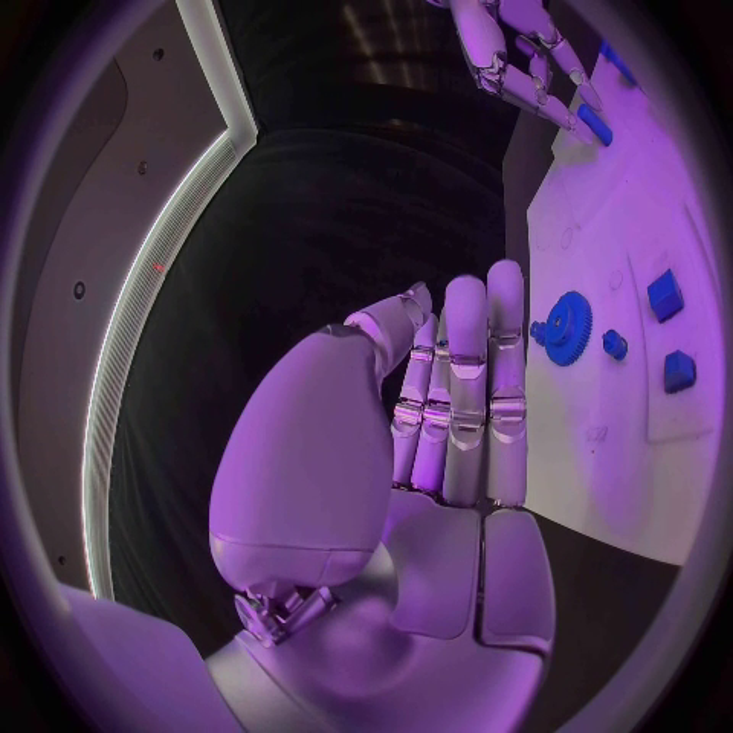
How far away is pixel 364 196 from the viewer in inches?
31.95

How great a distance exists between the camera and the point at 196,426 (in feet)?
2.174

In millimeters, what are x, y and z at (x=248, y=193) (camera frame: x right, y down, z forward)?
(-664, -753, 870)

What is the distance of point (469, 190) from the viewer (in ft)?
2.597

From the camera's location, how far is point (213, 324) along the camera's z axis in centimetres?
74.4

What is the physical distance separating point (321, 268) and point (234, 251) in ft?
1.541

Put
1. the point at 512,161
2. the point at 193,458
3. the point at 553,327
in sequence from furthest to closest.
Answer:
the point at 193,458
the point at 512,161
the point at 553,327

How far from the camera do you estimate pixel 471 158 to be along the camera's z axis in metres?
0.806

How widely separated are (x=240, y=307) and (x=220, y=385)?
10.47 inches

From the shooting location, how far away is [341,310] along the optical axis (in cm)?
73.8

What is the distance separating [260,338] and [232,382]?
6.97 inches

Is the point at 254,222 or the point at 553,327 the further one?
the point at 254,222

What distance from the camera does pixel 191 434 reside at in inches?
25.79

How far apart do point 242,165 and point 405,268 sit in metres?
1.185

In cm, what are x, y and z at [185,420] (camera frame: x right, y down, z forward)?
(-78.0, 18.2, 66.4)

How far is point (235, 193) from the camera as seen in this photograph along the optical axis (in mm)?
883

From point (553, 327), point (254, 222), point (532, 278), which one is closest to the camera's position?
point (553, 327)

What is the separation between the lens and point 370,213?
798 mm

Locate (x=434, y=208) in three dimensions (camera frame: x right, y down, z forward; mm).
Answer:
(277, -552, 790)

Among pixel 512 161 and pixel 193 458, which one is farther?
pixel 193 458

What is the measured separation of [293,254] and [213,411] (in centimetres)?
60.6

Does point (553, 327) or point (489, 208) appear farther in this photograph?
point (489, 208)

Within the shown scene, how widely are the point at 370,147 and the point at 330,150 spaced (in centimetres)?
20.9
